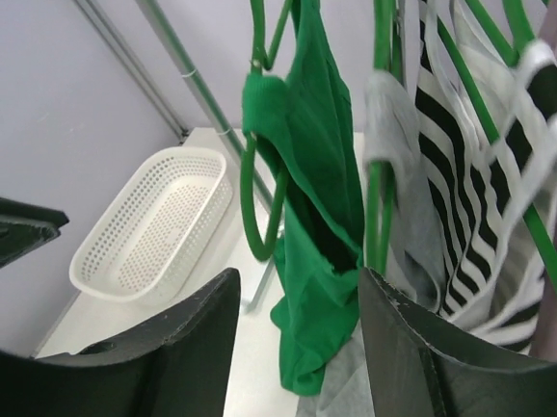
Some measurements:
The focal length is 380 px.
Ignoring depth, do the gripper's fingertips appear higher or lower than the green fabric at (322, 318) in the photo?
In the photo, the gripper's fingertips appear higher than the green fabric at (322, 318).

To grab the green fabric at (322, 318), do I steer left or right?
My answer: right.

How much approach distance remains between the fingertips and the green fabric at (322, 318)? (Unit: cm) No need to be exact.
About 15 centimeters, forward only.

